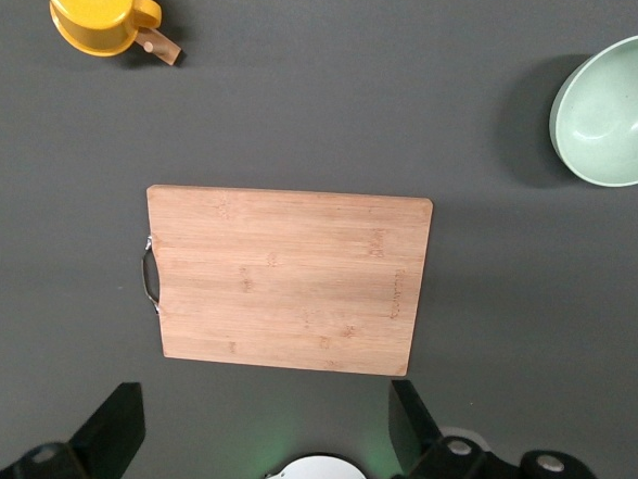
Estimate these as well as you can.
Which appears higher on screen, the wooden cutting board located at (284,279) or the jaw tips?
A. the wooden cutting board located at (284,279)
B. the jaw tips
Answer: A. the wooden cutting board located at (284,279)
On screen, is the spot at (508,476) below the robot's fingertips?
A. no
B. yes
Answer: B. yes
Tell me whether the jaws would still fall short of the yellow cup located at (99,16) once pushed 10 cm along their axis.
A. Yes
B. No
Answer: A. Yes
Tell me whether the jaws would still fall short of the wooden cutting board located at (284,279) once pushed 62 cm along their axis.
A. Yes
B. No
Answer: B. No
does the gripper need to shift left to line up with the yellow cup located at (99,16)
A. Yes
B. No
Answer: A. Yes
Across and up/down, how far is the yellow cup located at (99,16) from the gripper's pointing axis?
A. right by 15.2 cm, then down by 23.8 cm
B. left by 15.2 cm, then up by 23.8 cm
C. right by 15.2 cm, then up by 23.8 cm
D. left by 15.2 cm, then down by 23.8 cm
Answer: B. left by 15.2 cm, then up by 23.8 cm
